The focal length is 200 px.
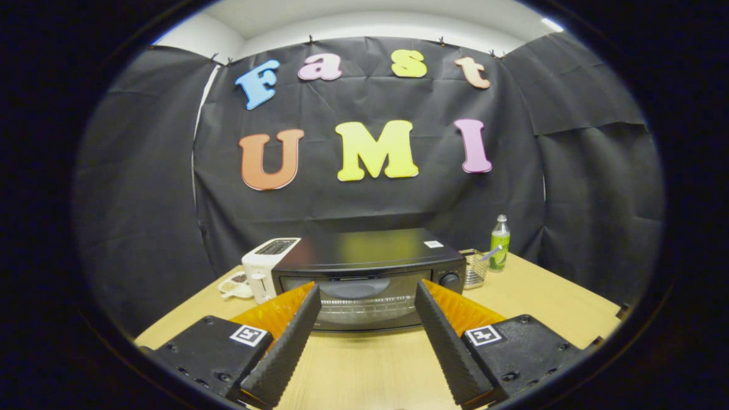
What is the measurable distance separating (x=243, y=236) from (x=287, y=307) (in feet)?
2.679

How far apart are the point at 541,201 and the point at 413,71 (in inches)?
41.17

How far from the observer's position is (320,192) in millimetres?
784

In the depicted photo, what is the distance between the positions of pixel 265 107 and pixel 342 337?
105.2cm

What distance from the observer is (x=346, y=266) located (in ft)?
0.901

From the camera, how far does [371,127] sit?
31.46 inches

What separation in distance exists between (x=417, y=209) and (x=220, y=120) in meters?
1.103

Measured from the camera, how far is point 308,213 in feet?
2.556

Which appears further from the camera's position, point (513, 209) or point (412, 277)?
point (513, 209)

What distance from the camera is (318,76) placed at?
2.568ft

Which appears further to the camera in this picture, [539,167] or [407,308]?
[539,167]

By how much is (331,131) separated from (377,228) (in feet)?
1.651

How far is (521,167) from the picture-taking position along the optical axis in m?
0.766

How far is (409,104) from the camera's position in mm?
798

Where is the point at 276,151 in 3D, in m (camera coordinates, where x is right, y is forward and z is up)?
(-0.379, 0.775, 0.262)

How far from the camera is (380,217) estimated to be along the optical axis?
0.790 meters

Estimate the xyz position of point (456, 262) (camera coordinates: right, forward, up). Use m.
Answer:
(0.137, 0.265, -0.098)

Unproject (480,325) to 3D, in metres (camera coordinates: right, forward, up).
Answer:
(0.059, 0.070, -0.071)

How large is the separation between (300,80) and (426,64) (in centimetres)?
68.1

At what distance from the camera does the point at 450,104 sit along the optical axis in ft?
2.562
